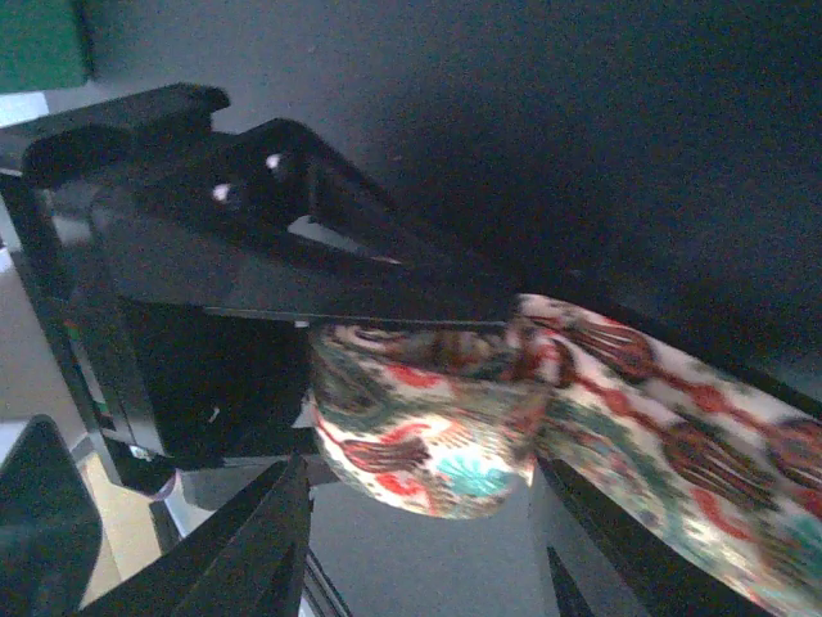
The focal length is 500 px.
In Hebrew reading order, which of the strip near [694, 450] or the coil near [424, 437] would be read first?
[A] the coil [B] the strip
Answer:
B
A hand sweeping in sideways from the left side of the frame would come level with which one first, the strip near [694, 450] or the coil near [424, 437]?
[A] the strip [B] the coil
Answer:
B
